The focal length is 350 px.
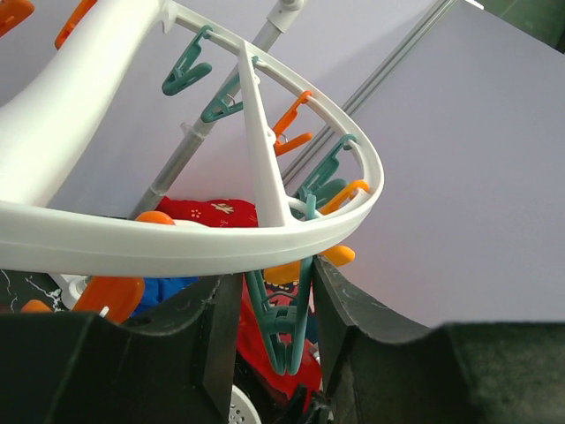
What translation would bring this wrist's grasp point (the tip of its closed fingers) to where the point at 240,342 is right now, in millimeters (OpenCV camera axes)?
(-88, 246, 566)

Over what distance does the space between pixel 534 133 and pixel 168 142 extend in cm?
83.8

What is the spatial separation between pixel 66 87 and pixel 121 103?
0.521 metres

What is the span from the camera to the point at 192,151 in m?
0.445

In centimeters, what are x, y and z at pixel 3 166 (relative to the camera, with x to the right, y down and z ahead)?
(-8.3, -1.4, 10.1)

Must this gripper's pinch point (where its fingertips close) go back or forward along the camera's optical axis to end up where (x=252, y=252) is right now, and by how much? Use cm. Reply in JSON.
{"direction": "back", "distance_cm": 4.1}

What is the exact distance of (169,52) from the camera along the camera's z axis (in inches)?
22.49

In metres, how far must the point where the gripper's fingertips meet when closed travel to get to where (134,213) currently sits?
0.403

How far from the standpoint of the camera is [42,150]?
110 millimetres

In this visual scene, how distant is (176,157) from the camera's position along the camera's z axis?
0.446 metres

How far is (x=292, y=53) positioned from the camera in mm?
758

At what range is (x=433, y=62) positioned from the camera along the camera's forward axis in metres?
0.930

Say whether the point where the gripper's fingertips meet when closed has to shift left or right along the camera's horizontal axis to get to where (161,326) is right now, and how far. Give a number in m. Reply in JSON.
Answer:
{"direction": "left", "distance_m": 0.022}

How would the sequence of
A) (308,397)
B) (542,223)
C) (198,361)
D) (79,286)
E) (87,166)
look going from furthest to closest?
(542,223), (87,166), (79,286), (308,397), (198,361)

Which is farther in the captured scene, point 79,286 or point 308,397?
point 79,286

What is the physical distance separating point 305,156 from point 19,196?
101.0 cm

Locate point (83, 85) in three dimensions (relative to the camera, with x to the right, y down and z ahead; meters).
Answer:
(-0.078, -0.051, 0.133)

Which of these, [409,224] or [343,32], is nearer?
[343,32]

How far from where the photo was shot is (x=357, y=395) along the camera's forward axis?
70mm

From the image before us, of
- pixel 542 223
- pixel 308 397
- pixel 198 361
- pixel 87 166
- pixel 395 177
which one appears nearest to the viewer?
pixel 198 361

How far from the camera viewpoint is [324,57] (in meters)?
0.830

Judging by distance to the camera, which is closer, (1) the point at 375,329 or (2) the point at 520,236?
(1) the point at 375,329

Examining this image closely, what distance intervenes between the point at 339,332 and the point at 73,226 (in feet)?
0.230

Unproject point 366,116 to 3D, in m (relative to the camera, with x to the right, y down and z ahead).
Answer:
(0.246, -0.293, 1.017)

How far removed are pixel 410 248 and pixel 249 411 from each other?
0.605 metres

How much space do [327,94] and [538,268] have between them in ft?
2.203

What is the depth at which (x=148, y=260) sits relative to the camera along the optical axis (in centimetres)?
9.2
